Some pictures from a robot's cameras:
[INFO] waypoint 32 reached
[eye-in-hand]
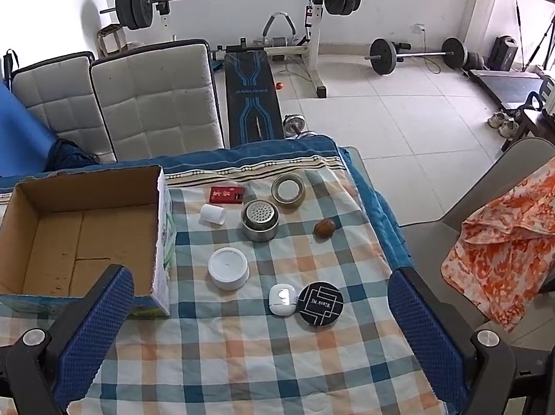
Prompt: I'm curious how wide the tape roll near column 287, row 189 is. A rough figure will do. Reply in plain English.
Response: The tape roll near column 287, row 189: about 7 cm.

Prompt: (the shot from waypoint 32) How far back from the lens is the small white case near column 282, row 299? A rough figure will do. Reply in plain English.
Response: Around 51 cm.

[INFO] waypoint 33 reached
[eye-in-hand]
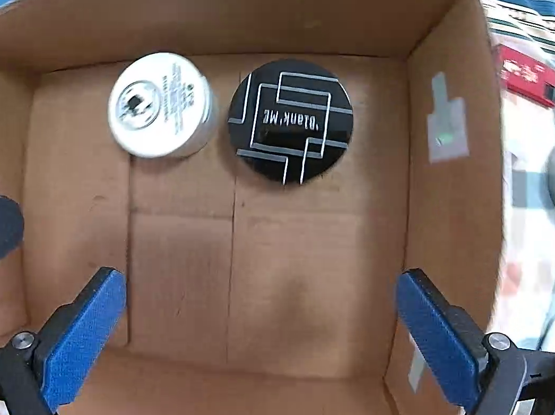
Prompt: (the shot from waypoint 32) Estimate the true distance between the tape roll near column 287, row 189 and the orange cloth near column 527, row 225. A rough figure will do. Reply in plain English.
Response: 63 cm or so.

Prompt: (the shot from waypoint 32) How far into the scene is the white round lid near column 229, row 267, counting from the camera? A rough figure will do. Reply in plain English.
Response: It's 53 cm away.

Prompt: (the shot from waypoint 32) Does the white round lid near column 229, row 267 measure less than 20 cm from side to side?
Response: Yes.

